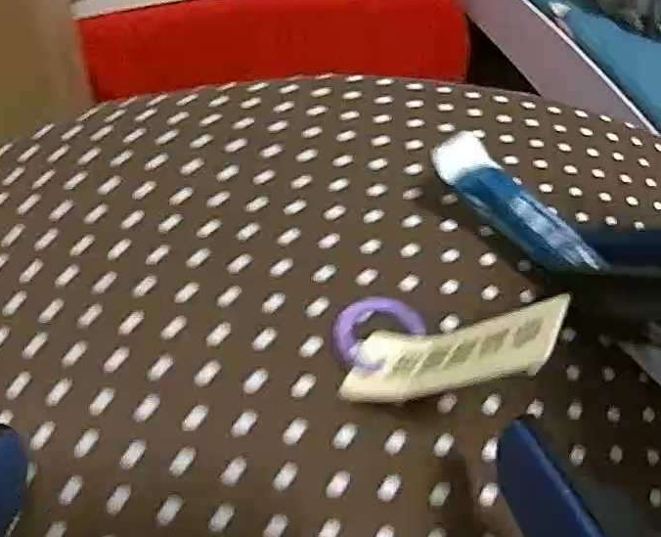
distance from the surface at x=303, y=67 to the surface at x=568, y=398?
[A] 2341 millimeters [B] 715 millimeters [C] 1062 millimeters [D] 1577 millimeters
C
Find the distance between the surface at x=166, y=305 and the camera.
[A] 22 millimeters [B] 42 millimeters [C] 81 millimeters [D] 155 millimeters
D
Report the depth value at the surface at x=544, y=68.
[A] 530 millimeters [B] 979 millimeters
B
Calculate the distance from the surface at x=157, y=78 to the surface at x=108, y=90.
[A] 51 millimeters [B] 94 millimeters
B
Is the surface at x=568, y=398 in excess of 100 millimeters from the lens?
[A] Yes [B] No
A
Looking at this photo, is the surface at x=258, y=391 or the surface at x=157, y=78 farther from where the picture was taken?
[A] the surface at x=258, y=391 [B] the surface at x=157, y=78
B
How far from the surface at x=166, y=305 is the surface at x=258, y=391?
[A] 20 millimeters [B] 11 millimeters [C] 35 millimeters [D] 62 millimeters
C
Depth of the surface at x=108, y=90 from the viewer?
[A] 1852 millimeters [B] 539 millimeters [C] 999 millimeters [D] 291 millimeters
C
